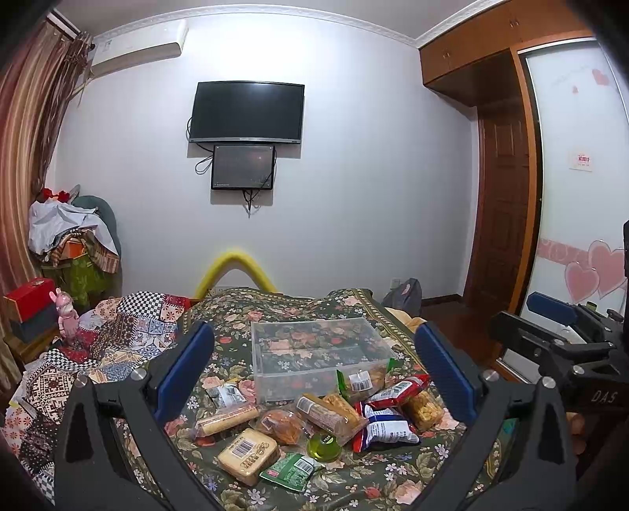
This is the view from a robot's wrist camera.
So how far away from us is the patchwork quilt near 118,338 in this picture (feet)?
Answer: Approximately 2.3 feet.
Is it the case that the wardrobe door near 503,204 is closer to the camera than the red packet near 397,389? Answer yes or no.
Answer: No.
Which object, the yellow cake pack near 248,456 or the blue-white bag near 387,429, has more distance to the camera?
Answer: The blue-white bag.
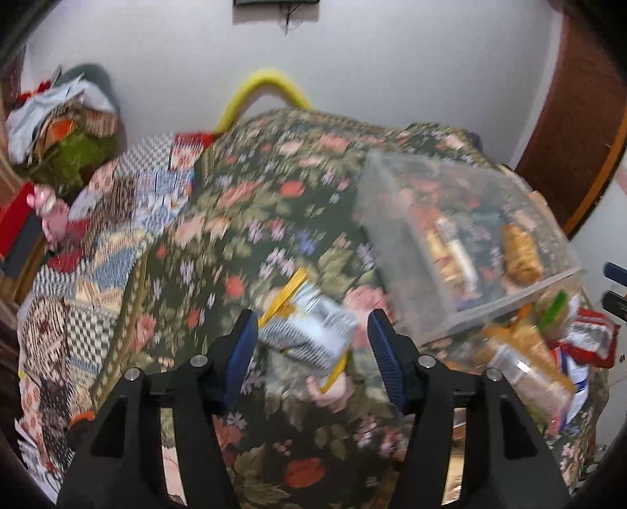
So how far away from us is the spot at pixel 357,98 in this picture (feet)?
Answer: Approximately 3.8 feet.
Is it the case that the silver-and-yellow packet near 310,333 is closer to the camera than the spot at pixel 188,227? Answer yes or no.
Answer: Yes.
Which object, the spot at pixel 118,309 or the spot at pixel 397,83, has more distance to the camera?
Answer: The spot at pixel 397,83.
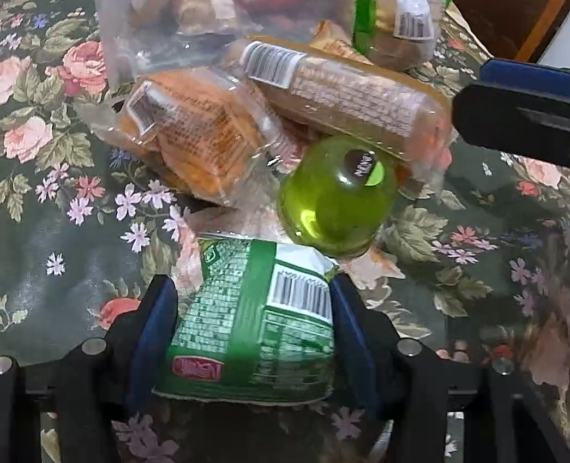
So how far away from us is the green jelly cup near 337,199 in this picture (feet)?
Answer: Approximately 0.4 feet.
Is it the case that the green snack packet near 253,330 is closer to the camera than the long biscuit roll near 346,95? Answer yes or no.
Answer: Yes.
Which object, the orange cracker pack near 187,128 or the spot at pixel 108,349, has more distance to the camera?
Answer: The orange cracker pack near 187,128.
